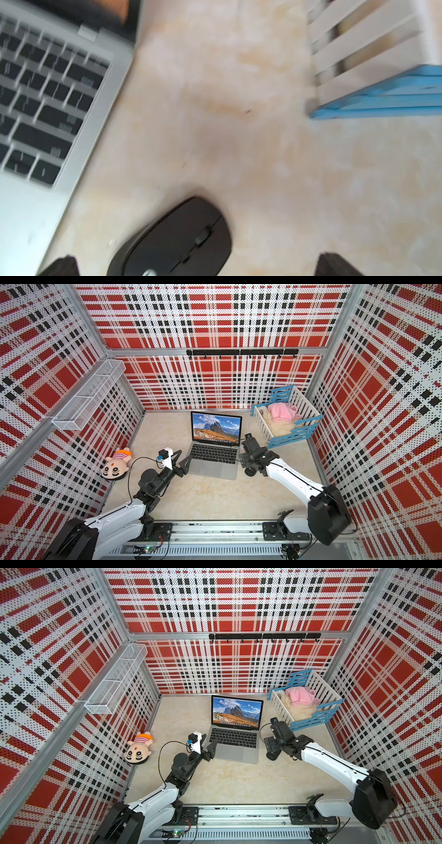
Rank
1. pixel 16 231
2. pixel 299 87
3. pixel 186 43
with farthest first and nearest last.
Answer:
pixel 299 87 → pixel 186 43 → pixel 16 231

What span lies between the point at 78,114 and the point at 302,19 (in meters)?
0.230

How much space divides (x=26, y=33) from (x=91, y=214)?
5.55 inches

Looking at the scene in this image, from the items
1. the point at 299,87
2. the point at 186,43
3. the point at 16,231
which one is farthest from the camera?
the point at 299,87

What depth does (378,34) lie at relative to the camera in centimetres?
19.8

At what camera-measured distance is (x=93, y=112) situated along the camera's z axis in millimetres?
189

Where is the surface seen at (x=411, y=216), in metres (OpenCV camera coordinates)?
(0.182, 0.071, 0.272)

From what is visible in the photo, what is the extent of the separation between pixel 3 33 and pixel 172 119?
0.144 m

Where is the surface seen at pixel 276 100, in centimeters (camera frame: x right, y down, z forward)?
(5.1, -3.3, 24.8)

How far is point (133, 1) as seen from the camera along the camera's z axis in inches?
6.82

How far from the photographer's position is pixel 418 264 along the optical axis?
0.266 m

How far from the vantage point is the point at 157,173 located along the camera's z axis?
20.7 cm

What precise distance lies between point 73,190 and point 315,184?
205 mm

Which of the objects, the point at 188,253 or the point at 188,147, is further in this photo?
the point at 188,147

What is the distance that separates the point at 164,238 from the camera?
0.179 metres

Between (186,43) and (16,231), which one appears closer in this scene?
(16,231)

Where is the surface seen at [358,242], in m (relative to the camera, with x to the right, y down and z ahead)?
(0.123, 0.089, 0.251)

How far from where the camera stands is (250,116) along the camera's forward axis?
0.238 metres

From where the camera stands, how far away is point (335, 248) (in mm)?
243

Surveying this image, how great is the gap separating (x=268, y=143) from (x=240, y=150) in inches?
1.08

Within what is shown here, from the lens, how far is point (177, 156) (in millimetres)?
213

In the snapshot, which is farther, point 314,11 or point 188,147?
point 314,11

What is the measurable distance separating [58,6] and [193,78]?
12.0cm
